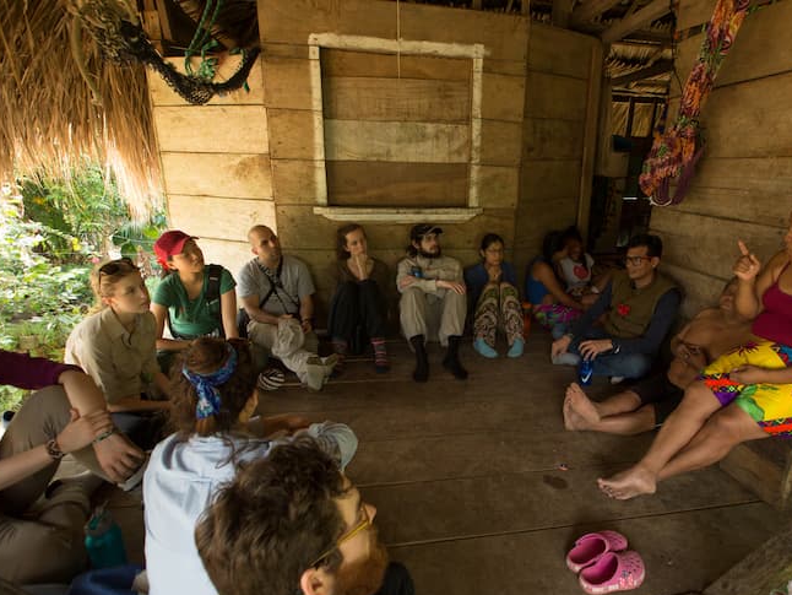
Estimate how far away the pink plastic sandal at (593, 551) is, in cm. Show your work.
Endpoints: (566, 564), (624, 536)
True size ≈ 25.3 cm
Size in the image = √((624 - 566)² + (564 - 536)²) = 64 px
Focal length ≈ 460 px
Depth = focal length · true size / size in the image = 460 · 25.3 / 64 = 181.8 cm
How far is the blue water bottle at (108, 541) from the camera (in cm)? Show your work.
Endpoints: (98, 507), (112, 567)
True size ≈ 21.7 cm
Size in the image = √((112 - 98)² + (567 - 507)²) = 62 px
Depth = focal length · true size / size in the image = 460 · 21.7 / 62 = 161.0 cm
